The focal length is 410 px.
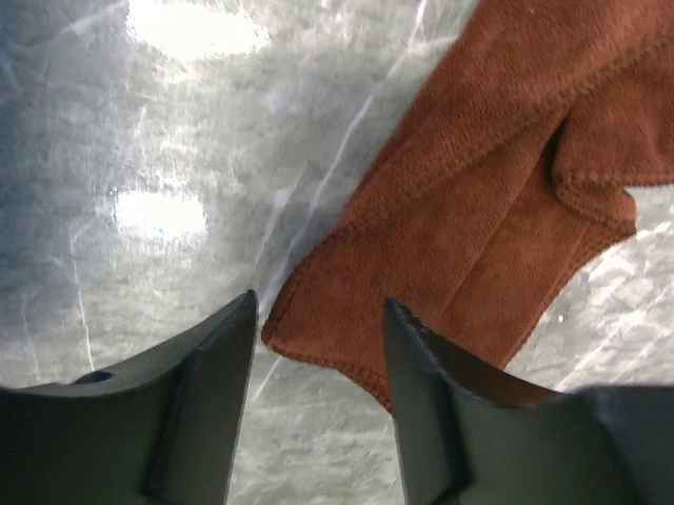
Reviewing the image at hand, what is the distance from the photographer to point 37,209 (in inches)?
6.14

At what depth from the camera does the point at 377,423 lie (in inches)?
8.83

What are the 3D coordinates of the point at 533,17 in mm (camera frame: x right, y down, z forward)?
(71, -85, 146)

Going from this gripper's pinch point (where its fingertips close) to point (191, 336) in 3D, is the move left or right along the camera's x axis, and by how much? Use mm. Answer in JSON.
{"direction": "left", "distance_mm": 30}

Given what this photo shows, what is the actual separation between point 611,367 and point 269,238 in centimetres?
21.0

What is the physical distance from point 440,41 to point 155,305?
0.520 feet

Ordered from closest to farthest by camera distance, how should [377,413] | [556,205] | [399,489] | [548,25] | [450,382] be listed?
[450,382], [548,25], [556,205], [377,413], [399,489]

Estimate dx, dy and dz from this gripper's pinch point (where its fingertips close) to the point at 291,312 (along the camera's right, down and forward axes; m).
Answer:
(-0.013, 0.006, 0.022)

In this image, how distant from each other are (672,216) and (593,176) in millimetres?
85

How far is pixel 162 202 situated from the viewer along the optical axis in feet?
0.532

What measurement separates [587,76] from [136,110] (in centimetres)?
15.7

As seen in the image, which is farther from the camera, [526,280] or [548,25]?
[526,280]

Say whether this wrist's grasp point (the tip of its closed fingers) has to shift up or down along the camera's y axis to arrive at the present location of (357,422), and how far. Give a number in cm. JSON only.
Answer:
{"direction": "down", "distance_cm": 7.3}

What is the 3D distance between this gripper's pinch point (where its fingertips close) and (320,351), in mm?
41

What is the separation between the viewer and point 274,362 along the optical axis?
19.9 cm

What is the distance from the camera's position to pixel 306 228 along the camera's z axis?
175 mm

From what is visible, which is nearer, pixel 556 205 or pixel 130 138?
pixel 130 138

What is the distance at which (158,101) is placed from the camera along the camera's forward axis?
0.486 feet

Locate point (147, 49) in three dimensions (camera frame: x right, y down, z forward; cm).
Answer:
(-6.5, -7.1, 14.2)

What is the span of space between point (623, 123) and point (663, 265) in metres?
0.104

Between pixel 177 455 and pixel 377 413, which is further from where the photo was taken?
pixel 377 413

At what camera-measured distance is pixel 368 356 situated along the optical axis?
18.6 centimetres

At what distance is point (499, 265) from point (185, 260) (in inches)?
5.32

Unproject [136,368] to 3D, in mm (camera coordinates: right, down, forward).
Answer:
(-39, 22, 81)

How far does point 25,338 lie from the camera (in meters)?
0.175

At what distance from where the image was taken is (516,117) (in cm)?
14.3

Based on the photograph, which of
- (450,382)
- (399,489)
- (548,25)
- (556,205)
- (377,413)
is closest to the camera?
(450,382)
